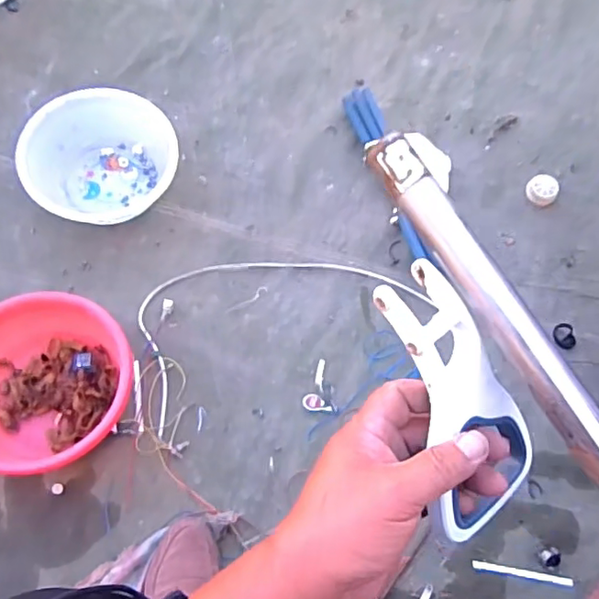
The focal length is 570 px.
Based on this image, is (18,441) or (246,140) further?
(246,140)

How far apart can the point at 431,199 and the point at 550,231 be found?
0.76 meters

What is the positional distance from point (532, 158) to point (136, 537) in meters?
0.93

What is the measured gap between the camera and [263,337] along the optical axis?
909 mm

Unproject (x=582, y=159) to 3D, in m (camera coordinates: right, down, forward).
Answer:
(0.507, -0.244, 1.081)

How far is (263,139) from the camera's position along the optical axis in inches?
42.48

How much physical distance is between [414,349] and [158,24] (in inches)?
41.61

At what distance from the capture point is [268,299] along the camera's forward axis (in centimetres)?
93.8

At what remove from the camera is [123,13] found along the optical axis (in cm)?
117.0

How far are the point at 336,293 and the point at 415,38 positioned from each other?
55.4 centimetres

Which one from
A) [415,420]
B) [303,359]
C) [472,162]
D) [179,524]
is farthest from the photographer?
[472,162]

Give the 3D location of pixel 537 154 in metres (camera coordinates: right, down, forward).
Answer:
(0.427, -0.252, 1.080)

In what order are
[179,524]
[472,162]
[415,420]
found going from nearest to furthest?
1. [415,420]
2. [179,524]
3. [472,162]

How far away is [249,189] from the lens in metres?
1.03

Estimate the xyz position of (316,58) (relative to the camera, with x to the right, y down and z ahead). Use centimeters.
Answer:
(2.9, -43.6, 112.9)

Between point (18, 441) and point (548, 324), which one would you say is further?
point (548, 324)

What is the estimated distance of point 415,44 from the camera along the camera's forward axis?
3.832ft

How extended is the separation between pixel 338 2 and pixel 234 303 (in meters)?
0.64

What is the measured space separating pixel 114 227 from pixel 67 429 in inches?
13.73

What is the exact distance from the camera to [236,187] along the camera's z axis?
1024mm

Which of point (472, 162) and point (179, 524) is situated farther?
point (472, 162)

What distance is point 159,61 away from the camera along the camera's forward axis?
1112 millimetres

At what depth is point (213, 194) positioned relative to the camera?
3.317 ft
